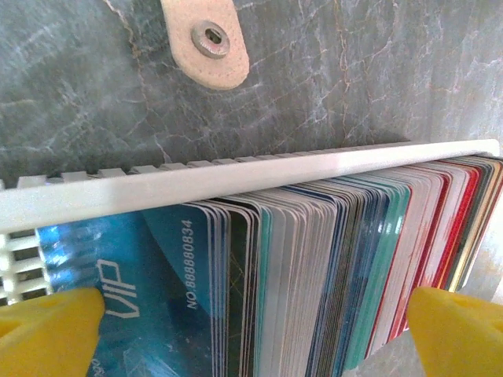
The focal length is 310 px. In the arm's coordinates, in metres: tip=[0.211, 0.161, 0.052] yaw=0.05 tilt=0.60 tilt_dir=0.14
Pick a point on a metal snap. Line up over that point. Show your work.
Metal snap: pixel (211, 35)
Where the gripper would land: (255, 301)
Error right in the image ≈ 0.000 m
Error up in the image ≈ 0.073 m
Image right, in the arm's axes = (cos(yaw), sin(yaw)) = (cos(0.05), sin(0.05)) = (0.999, 0.050)
Image up, in the arm's axes = (-sin(yaw), cos(yaw)) = (-0.050, 0.999)
Move = error right · image right + error up · image up = 0.000 · (0.999, 0.050) + 0.073 · (-0.050, 0.999) = (-0.004, 0.073) m
New position = tip + move = (0.211, 0.161) + (-0.004, 0.073) = (0.207, 0.234) m
Length of the move = √((-0.004)² + 0.073²) = 0.073 m
Already lined up (within 0.02 m)? 0.073 ≥ 0.02, so no
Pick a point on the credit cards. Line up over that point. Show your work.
Credit cards: pixel (314, 275)
Where the gripper would land: (255, 301)
Error right in the image ≈ 0.014 m
Error up in the image ≈ 0.009 m
Image right, in the arm's axes = (cos(yaw), sin(yaw)) = (cos(0.05), sin(0.05)) = (0.999, 0.050)
Image up, in the arm's axes = (-sin(yaw), cos(yaw)) = (-0.050, 0.999)
Move = error right · image right + error up · image up = 0.014 · (0.999, 0.050) + 0.009 · (-0.050, 0.999) = (0.014, 0.010) m
New position = tip + move = (0.211, 0.161) + (0.014, 0.010) = (0.225, 0.171) m
Length of the move = √(0.014² + 0.010²) = 0.017 m
Already lined up (within 0.02 m)? 0.017 < 0.02, so yes
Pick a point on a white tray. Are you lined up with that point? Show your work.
White tray: pixel (236, 174)
Where the gripper would land: (255, 301)
Error right in the image ≈ -0.005 m
Error up in the image ≈ 0.042 m
Image right, in the arm's axes = (cos(yaw), sin(yaw)) = (cos(0.05), sin(0.05)) = (0.999, 0.050)
Image up, in the arm's axes = (-sin(yaw), cos(yaw)) = (-0.050, 0.999)
Move = error right · image right + error up · image up = -0.005 · (0.999, 0.050) + 0.042 · (-0.050, 0.999) = (-0.007, 0.042) m
New position = tip + move = (0.211, 0.161) + (-0.007, 0.042) = (0.204, 0.203) m
Length of the move = √((-0.007)² + 0.042²) = 0.043 m
Lined up (within 0.02 m)? 0.043 ≥ 0.02, so no
